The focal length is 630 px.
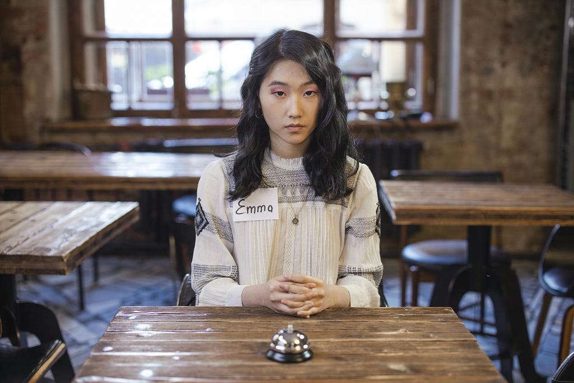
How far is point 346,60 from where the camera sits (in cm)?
477

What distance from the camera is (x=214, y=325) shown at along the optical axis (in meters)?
1.18

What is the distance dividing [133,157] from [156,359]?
2741 millimetres

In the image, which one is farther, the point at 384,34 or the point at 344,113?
the point at 384,34

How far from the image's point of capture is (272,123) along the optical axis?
1536 millimetres

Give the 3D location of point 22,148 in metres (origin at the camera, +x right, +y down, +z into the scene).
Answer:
(-1.77, -0.29, 4.23)

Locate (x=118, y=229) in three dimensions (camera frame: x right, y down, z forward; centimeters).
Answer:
(-57, 13, 212)

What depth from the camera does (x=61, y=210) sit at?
7.27ft

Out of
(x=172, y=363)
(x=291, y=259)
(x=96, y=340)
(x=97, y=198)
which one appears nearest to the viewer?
(x=172, y=363)

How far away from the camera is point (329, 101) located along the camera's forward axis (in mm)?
1533

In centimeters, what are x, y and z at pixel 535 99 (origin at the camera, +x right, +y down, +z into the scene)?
(176, -65, 446)

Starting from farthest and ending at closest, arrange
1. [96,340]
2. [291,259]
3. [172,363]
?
[96,340]
[291,259]
[172,363]

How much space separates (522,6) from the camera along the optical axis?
14.3 ft

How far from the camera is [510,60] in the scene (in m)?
4.44

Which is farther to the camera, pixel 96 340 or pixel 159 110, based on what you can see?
pixel 159 110

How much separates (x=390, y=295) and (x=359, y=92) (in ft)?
5.55

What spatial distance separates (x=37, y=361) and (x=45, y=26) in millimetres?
3382

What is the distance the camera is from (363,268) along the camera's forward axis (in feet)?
5.16

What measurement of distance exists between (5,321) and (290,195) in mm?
1114

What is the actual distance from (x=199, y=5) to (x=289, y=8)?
2.21 feet

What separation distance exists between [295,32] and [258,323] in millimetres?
736

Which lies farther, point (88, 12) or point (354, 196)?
point (88, 12)

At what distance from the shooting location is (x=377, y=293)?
1548 millimetres
